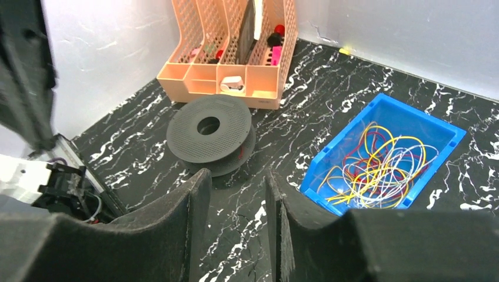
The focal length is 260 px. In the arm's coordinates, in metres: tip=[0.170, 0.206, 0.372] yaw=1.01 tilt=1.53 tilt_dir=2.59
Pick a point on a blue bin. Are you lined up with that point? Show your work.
Blue bin: at (395, 116)
Spot straight below the gripper: (286, 280)
Gap right in the image ≈ 0.239 m
Gap up in the image ≈ 0.254 m
Image right, in the arm's axes = (cos(yaw), sin(yaw)) = (cos(1.01), sin(1.01)) = (0.532, 0.847)
Image up, in the arm's axes = (-sin(yaw), cos(yaw)) = (-0.847, 0.532)
Move = gap right × image right + gap up × image up = 0.239 × (0.532, 0.847) + 0.254 × (-0.847, 0.532) = (-0.088, 0.338) m
New position = tip + move = (0.170, 0.206) + (-0.088, 0.338) = (0.082, 0.544) m
Length of the move = √((-0.088)² + 0.338²) = 0.349 m
Lined up (within 0.02 m)? 0.349 ≥ 0.02, so no
